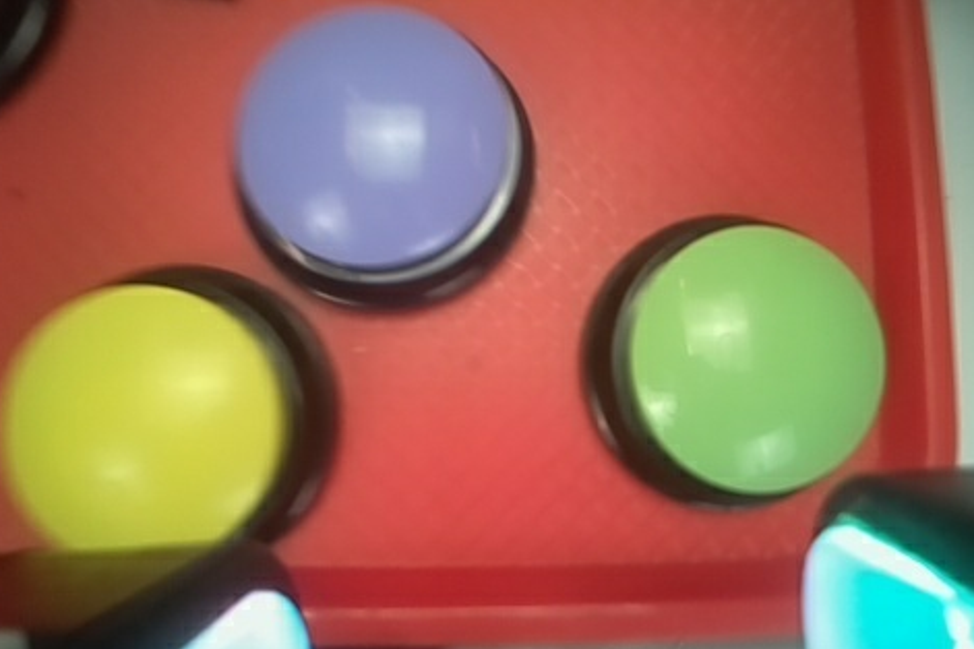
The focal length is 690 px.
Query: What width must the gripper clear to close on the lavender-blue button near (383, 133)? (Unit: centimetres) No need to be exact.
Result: 8
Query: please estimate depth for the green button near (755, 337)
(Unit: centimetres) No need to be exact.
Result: 17
